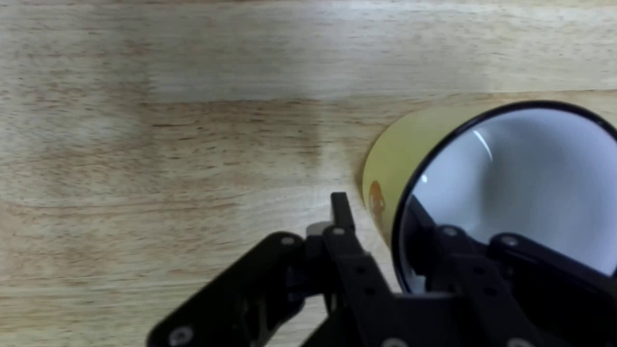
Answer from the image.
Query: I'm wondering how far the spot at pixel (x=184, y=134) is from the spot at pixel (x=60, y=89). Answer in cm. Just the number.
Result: 6.8
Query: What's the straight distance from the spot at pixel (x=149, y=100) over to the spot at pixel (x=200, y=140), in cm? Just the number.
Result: 3.4
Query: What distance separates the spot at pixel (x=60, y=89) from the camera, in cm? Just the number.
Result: 19.0
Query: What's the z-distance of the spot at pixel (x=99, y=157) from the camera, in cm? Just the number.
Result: 20.0
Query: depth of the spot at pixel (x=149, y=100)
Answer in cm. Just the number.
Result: 19.4
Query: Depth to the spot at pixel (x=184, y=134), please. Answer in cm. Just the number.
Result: 20.0
